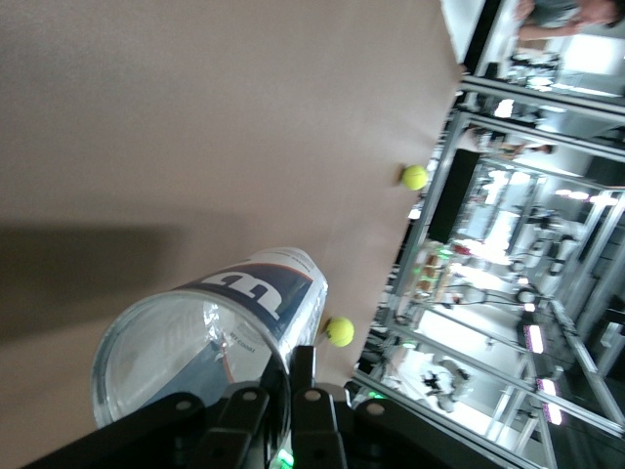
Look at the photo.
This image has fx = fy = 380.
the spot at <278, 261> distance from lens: 244 mm
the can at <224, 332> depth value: 237 mm
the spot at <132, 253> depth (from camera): 293 mm
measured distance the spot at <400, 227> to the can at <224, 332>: 1140 mm
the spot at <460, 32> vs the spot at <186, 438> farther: The spot at <460, 32>
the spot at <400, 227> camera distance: 1316 mm
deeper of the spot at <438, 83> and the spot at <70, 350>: The spot at <438, 83>
